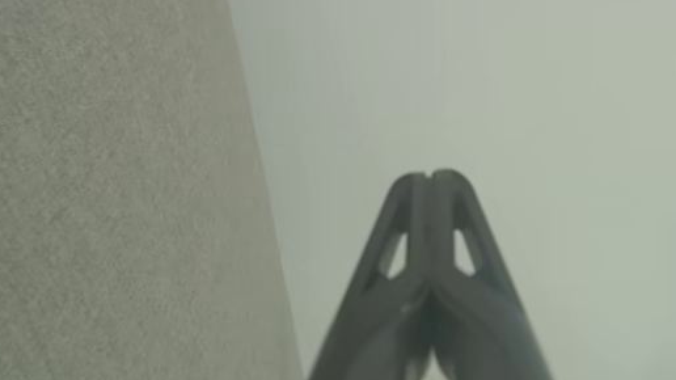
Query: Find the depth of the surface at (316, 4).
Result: I'd say 61.7 cm.
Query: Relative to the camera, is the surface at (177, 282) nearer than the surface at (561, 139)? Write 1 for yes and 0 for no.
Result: 1
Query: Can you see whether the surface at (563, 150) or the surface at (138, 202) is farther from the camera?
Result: The surface at (563, 150) sits farther back.
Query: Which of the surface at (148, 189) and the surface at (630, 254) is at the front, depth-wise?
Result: The surface at (148, 189) is closest.
